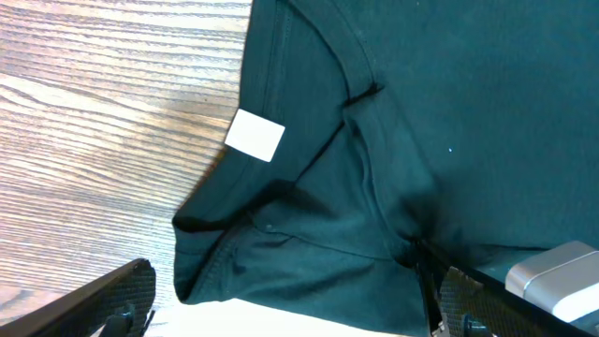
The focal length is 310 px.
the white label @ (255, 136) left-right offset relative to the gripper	0.032 meters to the left
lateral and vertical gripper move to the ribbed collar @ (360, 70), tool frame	0.042 meters to the right, then 0.040 meters up
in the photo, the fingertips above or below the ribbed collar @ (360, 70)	below
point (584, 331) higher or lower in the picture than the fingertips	lower
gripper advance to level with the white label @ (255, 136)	0.134 meters
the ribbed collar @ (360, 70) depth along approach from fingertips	0.151 meters
